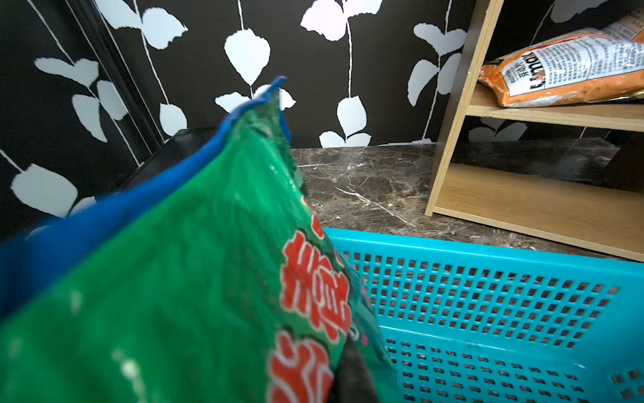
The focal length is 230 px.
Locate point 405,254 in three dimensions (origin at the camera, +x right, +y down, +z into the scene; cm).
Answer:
(7.5, 3.8, 19.4)

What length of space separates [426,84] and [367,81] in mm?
137

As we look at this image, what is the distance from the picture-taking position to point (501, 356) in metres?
0.222

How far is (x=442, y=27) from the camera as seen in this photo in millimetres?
459

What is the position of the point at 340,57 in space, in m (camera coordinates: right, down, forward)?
(0.049, -0.307, 0.498)

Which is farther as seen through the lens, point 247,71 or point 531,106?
point 247,71

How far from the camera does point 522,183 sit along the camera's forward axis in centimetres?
40.8

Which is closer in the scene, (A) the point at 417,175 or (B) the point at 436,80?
(A) the point at 417,175

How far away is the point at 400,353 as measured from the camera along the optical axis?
0.228m

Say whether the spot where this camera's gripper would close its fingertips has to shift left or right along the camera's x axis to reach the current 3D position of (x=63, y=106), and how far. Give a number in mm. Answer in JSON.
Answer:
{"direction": "left", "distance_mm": 482}

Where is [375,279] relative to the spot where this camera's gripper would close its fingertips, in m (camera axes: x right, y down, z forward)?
(0.055, 0.016, 0.126)

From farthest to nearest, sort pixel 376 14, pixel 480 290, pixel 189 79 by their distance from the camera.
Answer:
pixel 189 79, pixel 376 14, pixel 480 290

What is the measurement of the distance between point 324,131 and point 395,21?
0.258 m

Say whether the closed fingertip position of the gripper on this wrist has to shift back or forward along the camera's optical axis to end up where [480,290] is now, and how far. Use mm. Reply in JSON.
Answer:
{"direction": "forward", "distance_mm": 104}

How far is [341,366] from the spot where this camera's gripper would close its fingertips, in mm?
28

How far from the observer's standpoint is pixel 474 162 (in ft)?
1.647

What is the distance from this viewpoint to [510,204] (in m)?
0.371

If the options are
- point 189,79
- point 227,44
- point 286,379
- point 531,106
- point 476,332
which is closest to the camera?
point 286,379

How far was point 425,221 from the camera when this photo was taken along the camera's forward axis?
381 mm

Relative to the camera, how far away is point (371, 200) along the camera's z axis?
17.01 inches

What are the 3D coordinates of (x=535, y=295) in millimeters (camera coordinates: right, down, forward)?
(186, 70, 192)

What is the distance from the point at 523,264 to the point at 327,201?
11.82 inches

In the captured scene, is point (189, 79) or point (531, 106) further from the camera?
point (189, 79)

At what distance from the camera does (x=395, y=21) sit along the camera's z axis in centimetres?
45.6

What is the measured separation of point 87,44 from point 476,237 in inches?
32.10

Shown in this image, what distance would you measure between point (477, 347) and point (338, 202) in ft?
0.910

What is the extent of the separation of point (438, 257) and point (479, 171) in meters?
0.344
